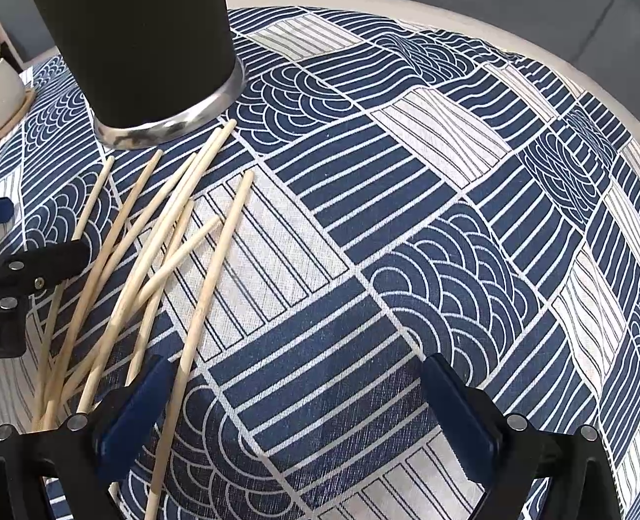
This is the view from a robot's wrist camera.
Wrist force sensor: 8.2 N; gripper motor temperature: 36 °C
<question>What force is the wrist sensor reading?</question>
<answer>The wrist force sensor reads 8.2 N.</answer>
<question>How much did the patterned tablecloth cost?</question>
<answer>The photo doesn't show what it cost, so I can't tell.</answer>
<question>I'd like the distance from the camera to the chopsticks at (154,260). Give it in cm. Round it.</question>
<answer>12</answer>
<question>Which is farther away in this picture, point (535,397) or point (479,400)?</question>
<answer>point (535,397)</answer>
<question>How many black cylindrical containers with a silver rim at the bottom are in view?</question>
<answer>There is one.</answer>
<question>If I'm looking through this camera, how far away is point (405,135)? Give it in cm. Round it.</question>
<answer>16</answer>
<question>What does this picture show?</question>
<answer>A robot gripper is held over a round table with a navy and white patterned cloth, on which thin wooden sticks lie near a black cylindrical container with a silver base.</answer>
